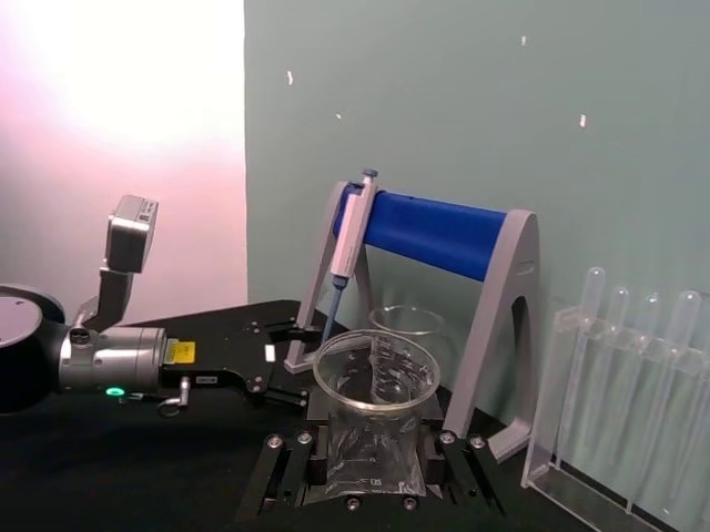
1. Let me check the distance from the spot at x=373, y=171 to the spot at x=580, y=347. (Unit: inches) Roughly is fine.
Roughly 12 inches in a straight line.
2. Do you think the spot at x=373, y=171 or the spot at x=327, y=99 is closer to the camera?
Should be the spot at x=373, y=171.
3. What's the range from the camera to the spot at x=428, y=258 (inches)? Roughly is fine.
Depth: 18 inches.
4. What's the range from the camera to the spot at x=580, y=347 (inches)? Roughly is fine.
It's 16 inches away.
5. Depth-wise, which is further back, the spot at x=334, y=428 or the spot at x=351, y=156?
Probably the spot at x=351, y=156.
